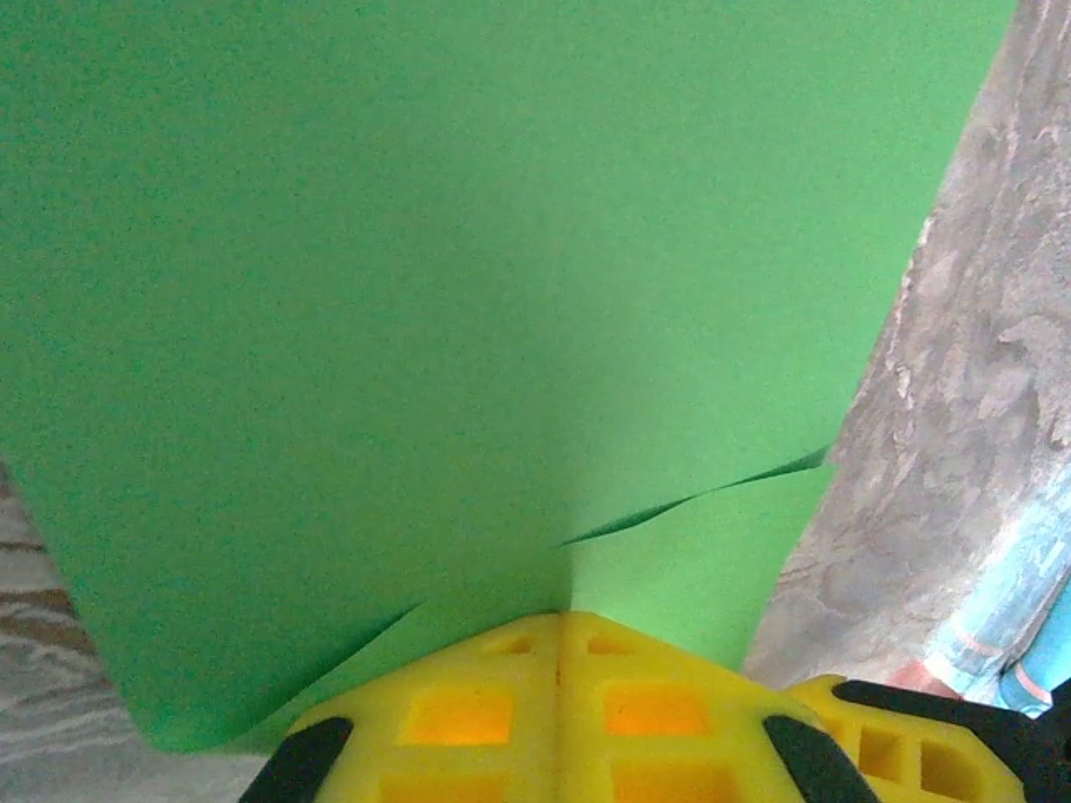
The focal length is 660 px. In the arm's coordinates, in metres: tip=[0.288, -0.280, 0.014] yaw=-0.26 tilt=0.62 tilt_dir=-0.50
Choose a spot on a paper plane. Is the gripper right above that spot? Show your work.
Paper plane: at (469, 301)
Going straight down, the gripper lands at: (548, 643)
Gap right in the image: about -0.009 m
Gap up in the image: about 0.056 m
Image right, in the arm's axes = (cos(yaw), sin(yaw)) = (cos(-0.26), sin(-0.26)) = (0.966, -0.257)
Image up, in the arm's axes = (-sin(yaw), cos(yaw)) = (0.257, 0.966)
Move = gap right * image right + gap up * image up = -0.009 * (0.966, -0.257) + 0.056 * (0.257, 0.966) = (0.006, 0.056) m
New position = tip + move = (0.288, -0.280) + (0.006, 0.056) = (0.294, -0.224) m
Length of the move = sqrt(0.006^2 + 0.056^2) = 0.056 m
Lined up (within 0.02 m)? 0.056 >= 0.02, so no
